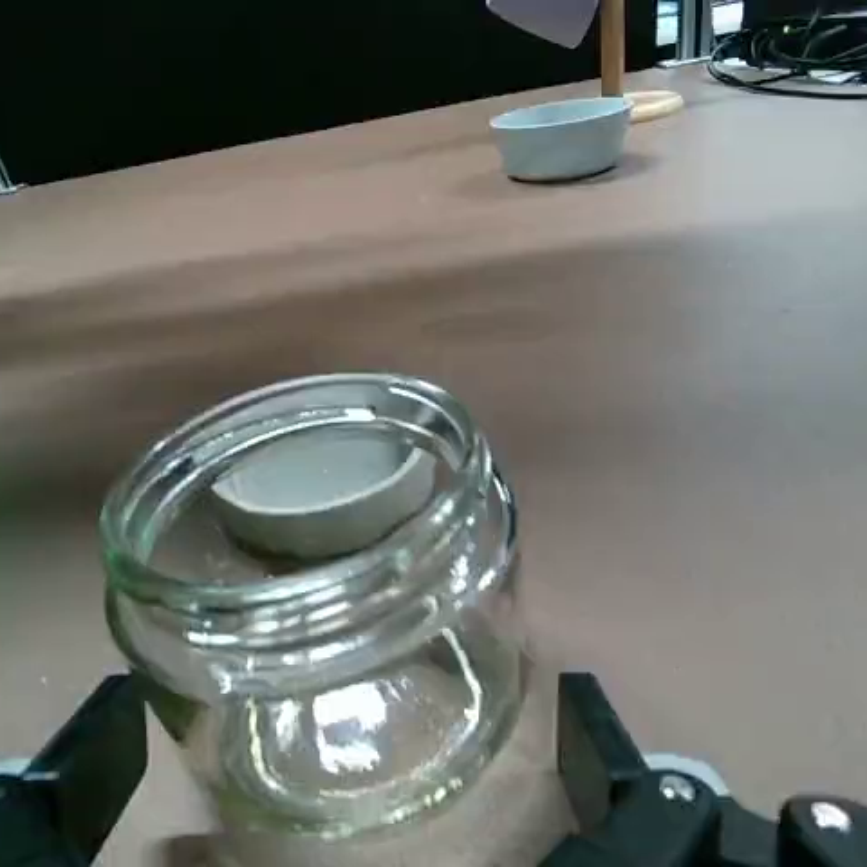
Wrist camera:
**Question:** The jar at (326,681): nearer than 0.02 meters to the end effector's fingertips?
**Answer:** No

